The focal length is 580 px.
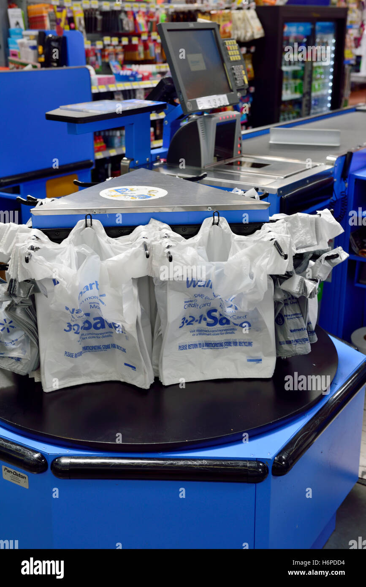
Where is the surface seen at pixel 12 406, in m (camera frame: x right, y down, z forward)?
(-0.52, 0.34, 1.76)

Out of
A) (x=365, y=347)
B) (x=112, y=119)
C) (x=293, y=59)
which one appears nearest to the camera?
(x=112, y=119)

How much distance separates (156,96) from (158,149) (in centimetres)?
46

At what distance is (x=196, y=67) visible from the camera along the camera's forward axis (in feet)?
9.73

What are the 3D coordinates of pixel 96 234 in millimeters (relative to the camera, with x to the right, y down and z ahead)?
(-252, -172, 1688)

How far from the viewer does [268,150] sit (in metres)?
3.80

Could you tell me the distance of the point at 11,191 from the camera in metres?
3.99

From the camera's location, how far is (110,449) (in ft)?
5.28

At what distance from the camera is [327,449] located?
75.2 inches

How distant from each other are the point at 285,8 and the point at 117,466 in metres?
6.92

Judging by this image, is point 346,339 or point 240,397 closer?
point 240,397

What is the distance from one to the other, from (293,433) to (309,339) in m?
0.39

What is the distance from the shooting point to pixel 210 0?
22.4 ft

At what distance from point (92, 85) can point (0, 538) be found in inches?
179

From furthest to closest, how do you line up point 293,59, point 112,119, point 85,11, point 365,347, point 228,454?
point 293,59 → point 85,11 → point 365,347 → point 112,119 → point 228,454

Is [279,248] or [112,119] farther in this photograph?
[112,119]

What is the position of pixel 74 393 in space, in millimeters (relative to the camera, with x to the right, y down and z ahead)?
(-337, 310, 1797)

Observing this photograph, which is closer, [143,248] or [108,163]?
[143,248]

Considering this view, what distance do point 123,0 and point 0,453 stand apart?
5.29 meters

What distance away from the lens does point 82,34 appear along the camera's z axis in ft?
16.9

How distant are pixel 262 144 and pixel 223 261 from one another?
2470mm

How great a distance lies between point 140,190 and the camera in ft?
6.39

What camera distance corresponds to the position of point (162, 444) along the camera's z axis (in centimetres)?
160
